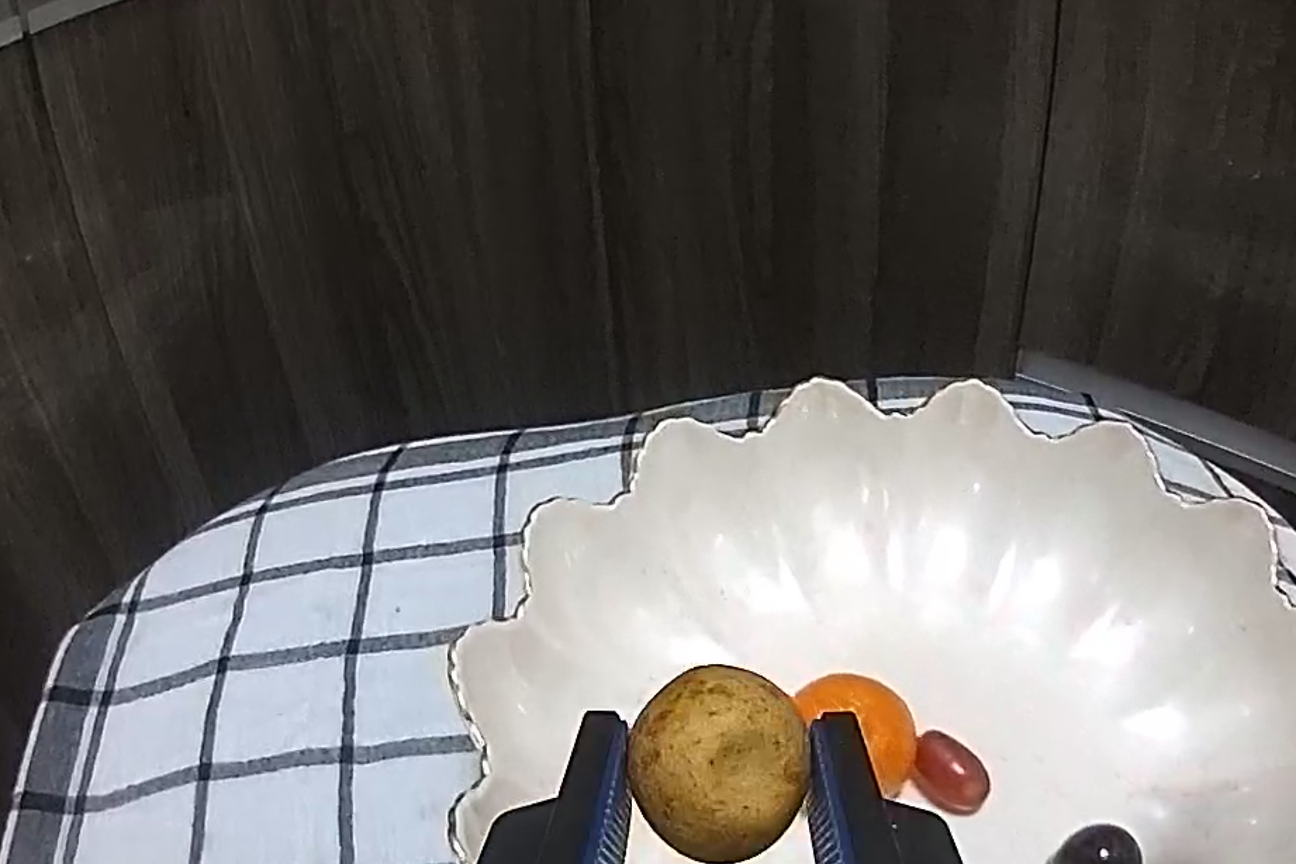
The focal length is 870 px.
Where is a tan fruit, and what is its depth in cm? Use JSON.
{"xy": [715, 756], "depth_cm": 10.6}
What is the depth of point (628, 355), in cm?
84.0
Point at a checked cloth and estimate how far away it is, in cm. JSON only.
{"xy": [246, 756], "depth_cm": 28.6}
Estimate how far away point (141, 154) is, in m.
0.385
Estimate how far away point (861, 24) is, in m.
0.518
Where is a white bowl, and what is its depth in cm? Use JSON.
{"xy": [1098, 629], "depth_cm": 31.1}
